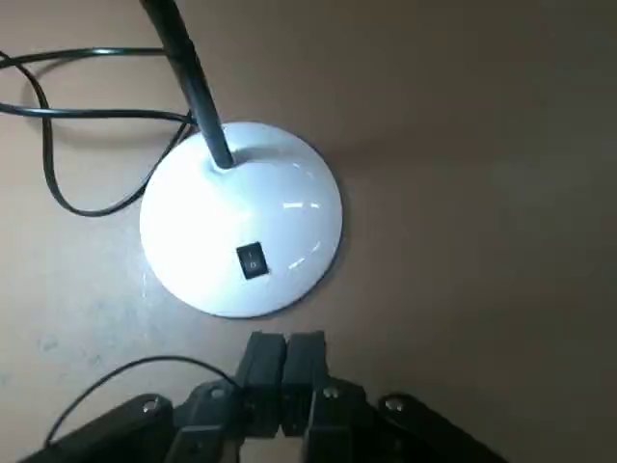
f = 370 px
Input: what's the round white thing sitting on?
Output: It's sitting on a plain tan-brown surface.
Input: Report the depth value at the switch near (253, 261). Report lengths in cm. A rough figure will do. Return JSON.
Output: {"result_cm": 25}
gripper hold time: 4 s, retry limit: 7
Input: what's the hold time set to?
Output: The gripper hold time is set to 4 s.
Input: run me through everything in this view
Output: A round, glossy white base with a black rocker switch and a black stem stands on a plain brownish surface, with black cable looped to its left. The black gripper jaws come in from the bottom edge, with a thin black wire beside them. The left side is brightly lit and the right side falls into shadow.
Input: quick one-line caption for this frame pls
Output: A wrist-camera view of a black gripper in front of what looks like a white lamp base with a black stem and a switch.
